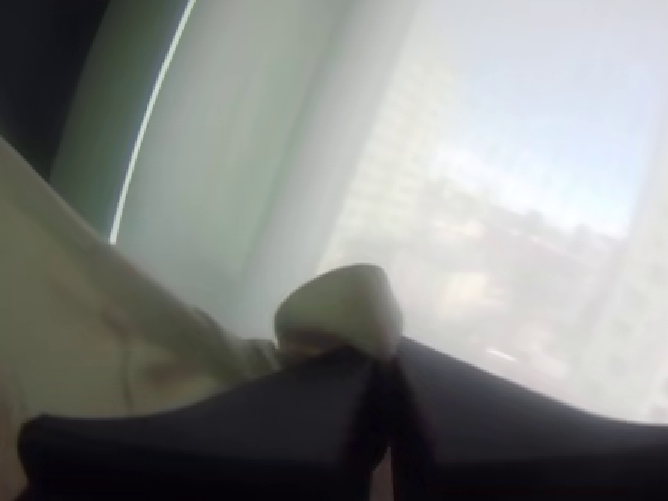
How far does the camera sit from the spot at pixel (527, 190)?
A: 74.4 cm B: 37.1 cm C: 18.5 cm
A
Give the depth of the spot at pixel (533, 348) relative to the camera.
A: 72.8 cm B: 46.9 cm
A
Taking 300 cm as the threshold, is the spot at pixel (65, 139) beyond it from the camera?
A: No B: Yes
A
